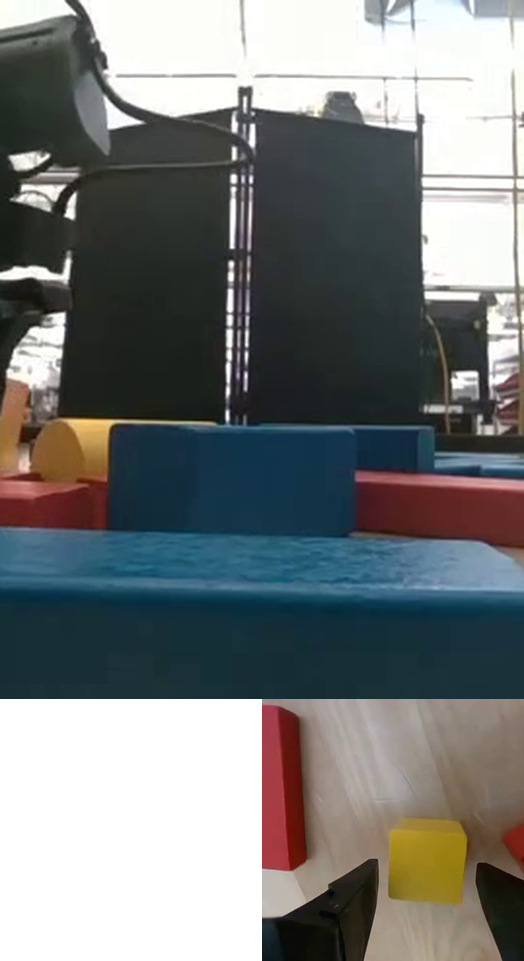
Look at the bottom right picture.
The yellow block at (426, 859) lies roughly 0.021 m from the fingertips.
